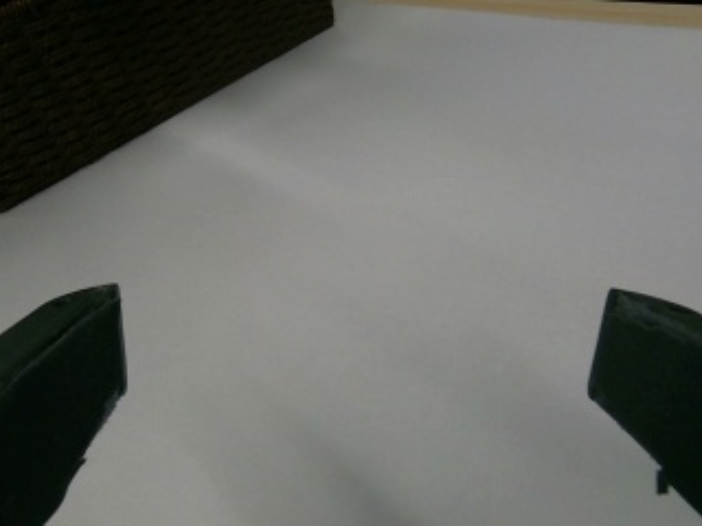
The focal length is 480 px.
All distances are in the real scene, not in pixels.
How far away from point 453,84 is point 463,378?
9.92 inches

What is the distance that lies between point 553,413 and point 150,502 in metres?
0.156

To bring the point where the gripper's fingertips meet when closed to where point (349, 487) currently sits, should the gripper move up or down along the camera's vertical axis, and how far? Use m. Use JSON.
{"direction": "down", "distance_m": 0.074}

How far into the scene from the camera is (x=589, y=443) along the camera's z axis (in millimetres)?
169

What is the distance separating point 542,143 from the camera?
0.963 feet

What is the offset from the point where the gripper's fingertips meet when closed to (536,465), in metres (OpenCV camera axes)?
(0.064, 0.062, 0.054)

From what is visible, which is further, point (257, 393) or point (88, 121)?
point (88, 121)

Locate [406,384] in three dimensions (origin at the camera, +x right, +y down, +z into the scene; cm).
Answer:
(2.2, 4.9, 19.6)

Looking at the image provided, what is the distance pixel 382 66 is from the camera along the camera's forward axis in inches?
16.19

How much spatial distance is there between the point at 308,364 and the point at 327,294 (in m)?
0.041

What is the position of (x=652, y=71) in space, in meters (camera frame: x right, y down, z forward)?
(0.197, -0.126, 0.329)

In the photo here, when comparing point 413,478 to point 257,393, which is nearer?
point 413,478

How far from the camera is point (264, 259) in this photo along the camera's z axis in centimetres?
26.5

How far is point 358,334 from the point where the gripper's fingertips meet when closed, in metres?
0.109

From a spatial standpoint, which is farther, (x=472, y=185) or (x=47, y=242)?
(x=47, y=242)

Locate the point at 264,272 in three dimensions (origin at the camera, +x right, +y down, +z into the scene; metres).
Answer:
(-0.048, 0.005, 0.258)

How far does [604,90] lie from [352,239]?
0.200 metres

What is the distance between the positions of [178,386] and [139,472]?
40 mm

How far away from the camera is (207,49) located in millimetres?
414

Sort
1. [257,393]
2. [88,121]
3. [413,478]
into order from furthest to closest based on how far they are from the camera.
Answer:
[88,121] > [257,393] > [413,478]

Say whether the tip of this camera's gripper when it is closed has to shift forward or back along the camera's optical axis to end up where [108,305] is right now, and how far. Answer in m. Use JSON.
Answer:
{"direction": "back", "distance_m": 0.033}

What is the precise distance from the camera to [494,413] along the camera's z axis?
0.182 metres

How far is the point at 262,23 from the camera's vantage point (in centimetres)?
44.2

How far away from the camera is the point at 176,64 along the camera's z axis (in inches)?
15.75

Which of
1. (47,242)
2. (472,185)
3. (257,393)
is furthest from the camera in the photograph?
(47,242)

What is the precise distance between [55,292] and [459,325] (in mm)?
236

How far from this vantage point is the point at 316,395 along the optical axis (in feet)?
0.655
